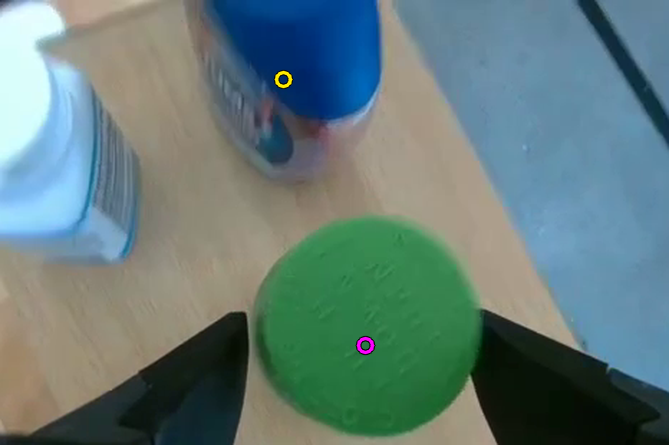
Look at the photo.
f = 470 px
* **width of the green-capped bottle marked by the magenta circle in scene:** 4.2 cm
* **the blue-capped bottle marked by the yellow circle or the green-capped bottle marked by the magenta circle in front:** the green-capped bottle
